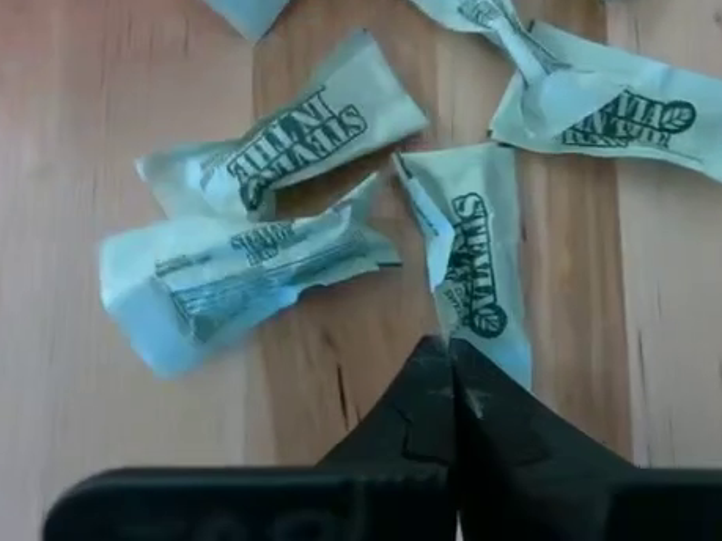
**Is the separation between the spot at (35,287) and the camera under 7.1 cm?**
no

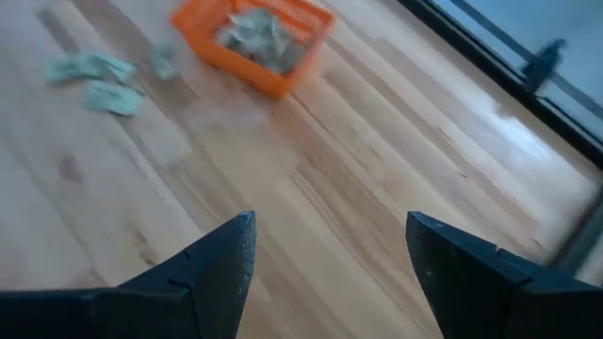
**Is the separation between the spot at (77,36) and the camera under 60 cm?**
yes

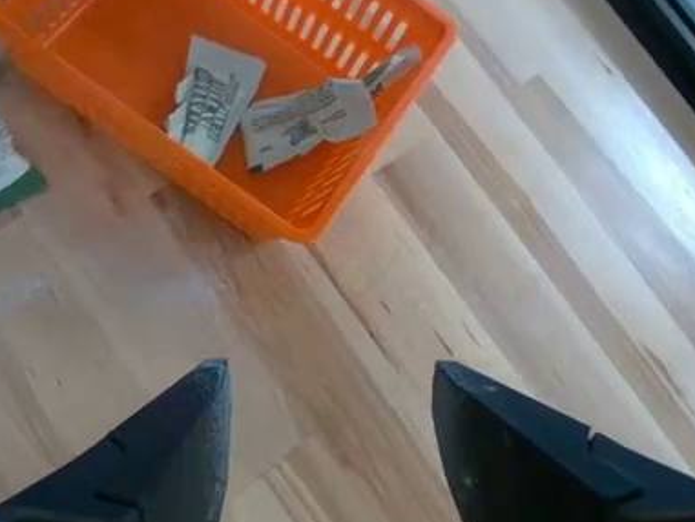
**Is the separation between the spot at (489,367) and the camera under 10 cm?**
no

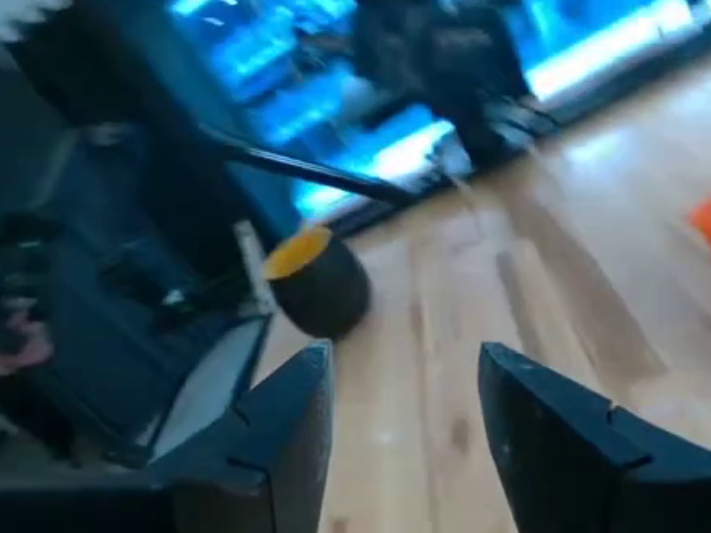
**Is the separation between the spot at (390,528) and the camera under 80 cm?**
yes

